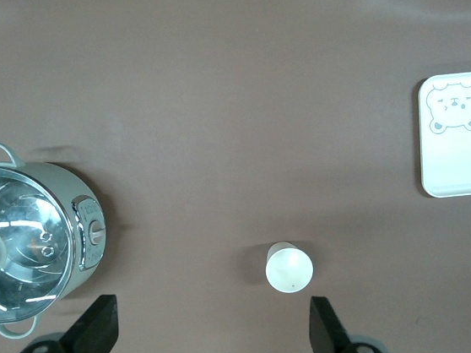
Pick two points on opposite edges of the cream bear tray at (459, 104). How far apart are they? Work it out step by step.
Real size ≈ 22.0 cm
Edges: (460, 73), (460, 194)
Apparent size = 194 − 73 = 121 px
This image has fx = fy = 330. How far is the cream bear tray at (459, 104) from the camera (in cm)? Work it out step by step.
Depth = focal length × real size ÷ apparent size = 330 × 22.0 ÷ 121 = 60.0 cm
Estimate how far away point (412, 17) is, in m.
0.58
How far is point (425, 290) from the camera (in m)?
0.63
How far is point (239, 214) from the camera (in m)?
0.62
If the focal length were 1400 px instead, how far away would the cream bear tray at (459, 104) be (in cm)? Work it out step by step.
Depth = focal length × real size ÷ apparent size = 1400 × 22.0 ÷ 121 = 254.5 cm
